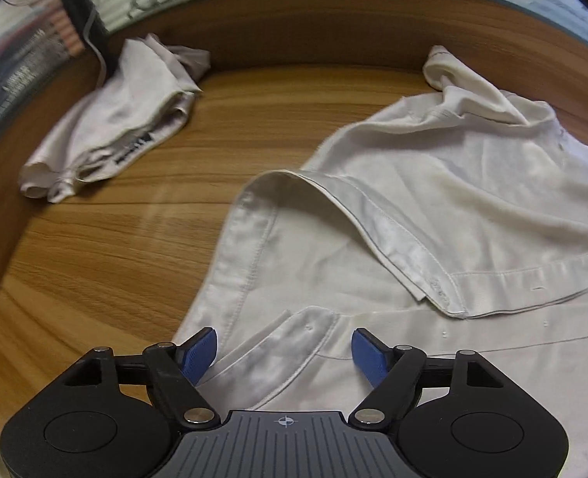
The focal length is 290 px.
### The surface at x=531, y=298 to the surface at x=457, y=283, how far (centimeters)? Return JSON.
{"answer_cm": 5.9}

### Report the depth value at the surface at x=213, y=177. In centimeters, please. Return JSON.
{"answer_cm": 24.1}

### Does the surface at x=292, y=350 appear closer to the camera than the surface at x=89, y=256 in this picture? Return JSON.
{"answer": true}

### What's the length of the vector from the surface at x=162, y=39 to the surface at x=213, y=177 (centimeters)? Return JSON.
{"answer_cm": 29.3}

